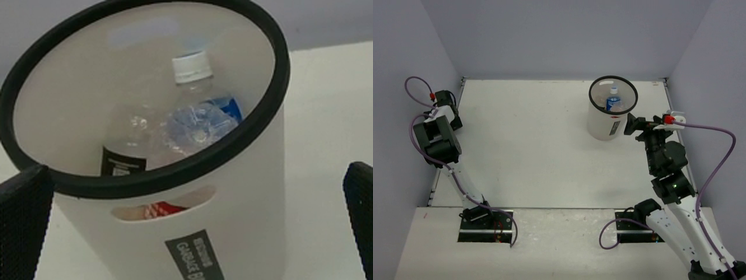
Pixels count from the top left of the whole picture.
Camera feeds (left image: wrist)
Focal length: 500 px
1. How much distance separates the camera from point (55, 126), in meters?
0.383m
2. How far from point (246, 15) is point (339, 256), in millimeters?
255mm
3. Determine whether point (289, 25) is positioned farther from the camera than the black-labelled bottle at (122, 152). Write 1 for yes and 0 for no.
1
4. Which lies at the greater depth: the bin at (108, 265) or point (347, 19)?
point (347, 19)
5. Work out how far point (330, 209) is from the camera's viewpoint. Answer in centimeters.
51.1cm
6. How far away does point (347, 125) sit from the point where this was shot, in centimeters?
58.0cm
